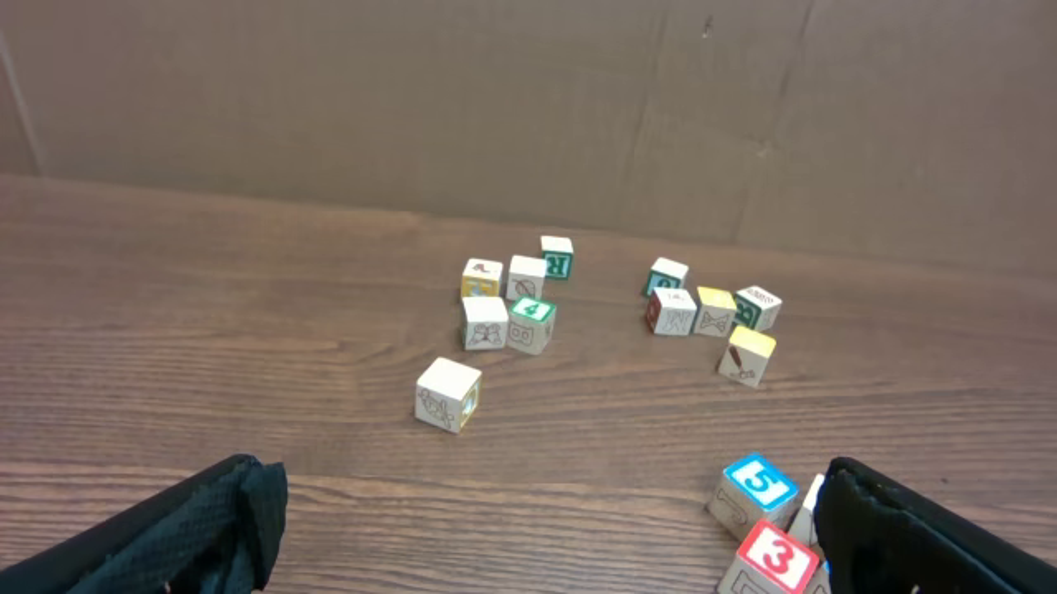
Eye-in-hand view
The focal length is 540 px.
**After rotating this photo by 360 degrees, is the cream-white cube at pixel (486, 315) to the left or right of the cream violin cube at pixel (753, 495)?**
left

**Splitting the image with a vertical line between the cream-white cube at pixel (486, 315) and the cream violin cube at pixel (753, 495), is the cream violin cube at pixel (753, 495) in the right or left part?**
right

